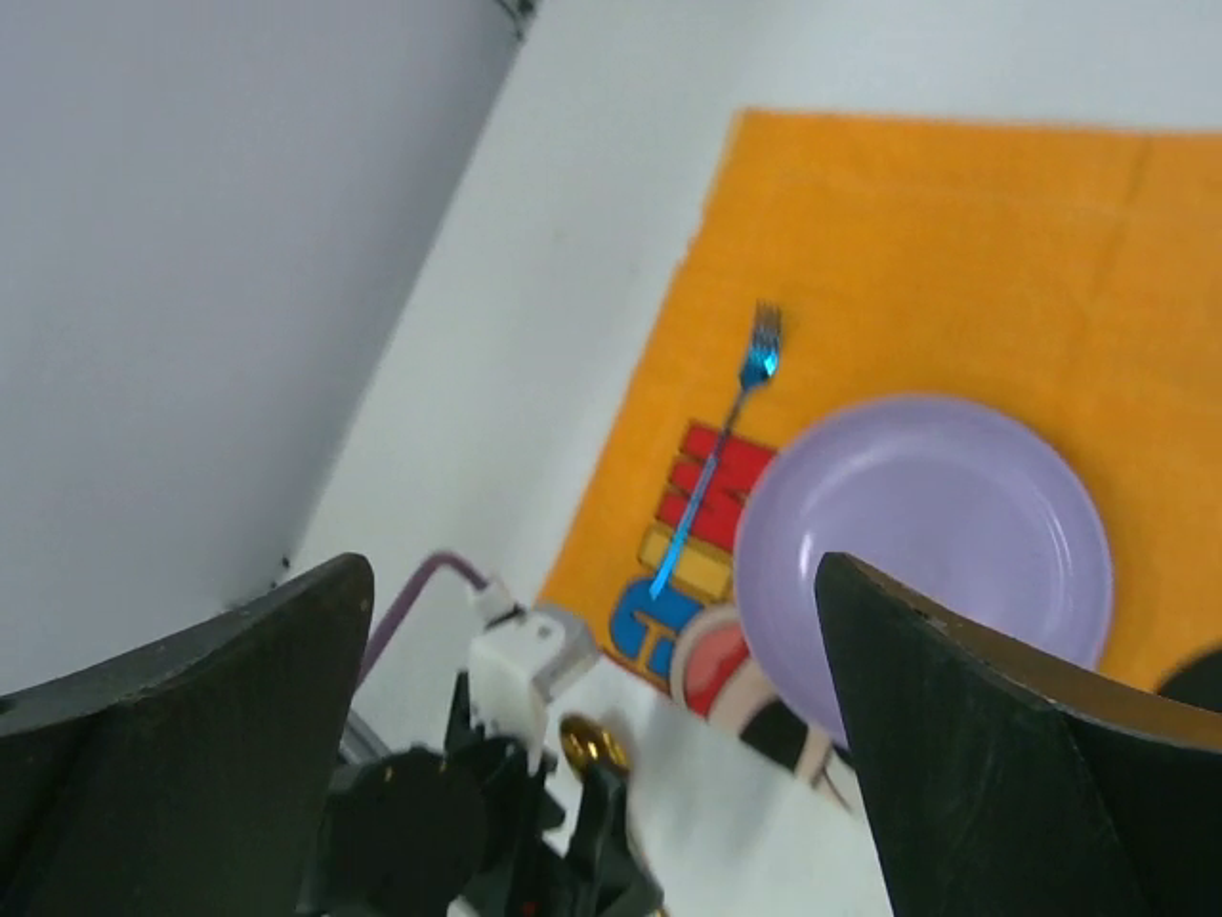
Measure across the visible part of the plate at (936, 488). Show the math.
Actual span ≈ 19.7 cm
Edges: (739, 610), (1089, 500)
Apparent span = √((1089 - 739)² + (610 - 500)²) = 367 px
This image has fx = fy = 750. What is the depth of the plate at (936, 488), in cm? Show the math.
Depth = focal length · actual span / apparent span = 750 · 19.7 / 367 = 40.3 cm
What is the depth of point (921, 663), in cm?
10.3
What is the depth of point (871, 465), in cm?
45.2
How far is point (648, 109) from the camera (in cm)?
63.2
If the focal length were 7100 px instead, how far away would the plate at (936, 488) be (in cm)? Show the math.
Depth = focal length · actual span / apparent span = 7100 · 19.7 / 367 = 381.1 cm
